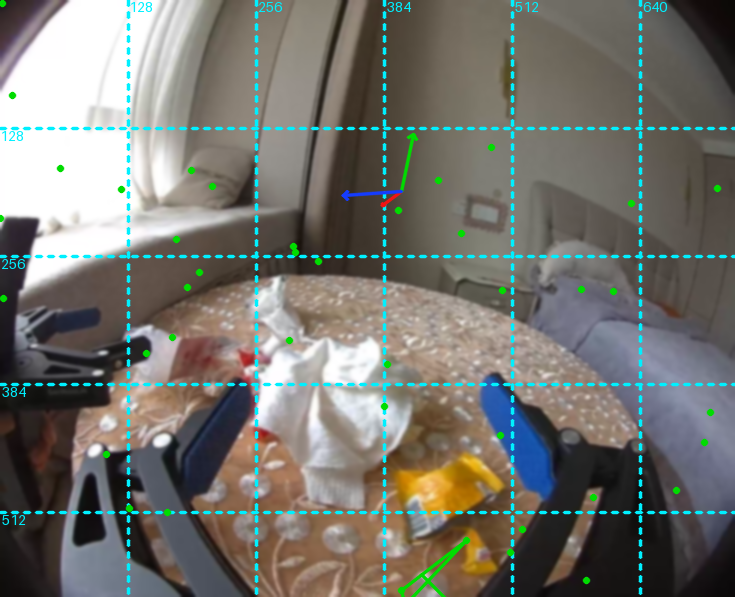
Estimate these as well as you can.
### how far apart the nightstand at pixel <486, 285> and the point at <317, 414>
128.1 cm.

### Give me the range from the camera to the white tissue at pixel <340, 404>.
21.2 cm.

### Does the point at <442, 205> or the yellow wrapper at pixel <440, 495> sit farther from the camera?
The point at <442, 205>.

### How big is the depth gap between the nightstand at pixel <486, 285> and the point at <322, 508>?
113.7 cm.

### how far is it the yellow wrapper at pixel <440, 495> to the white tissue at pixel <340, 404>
10.5 cm.

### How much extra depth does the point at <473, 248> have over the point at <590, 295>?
55.8 cm.

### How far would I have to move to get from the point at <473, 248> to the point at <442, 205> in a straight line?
32.3 cm.

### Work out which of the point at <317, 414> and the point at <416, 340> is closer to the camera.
The point at <317, 414>.

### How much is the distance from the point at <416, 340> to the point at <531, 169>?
160.0 cm.

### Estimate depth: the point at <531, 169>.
139.1 cm.

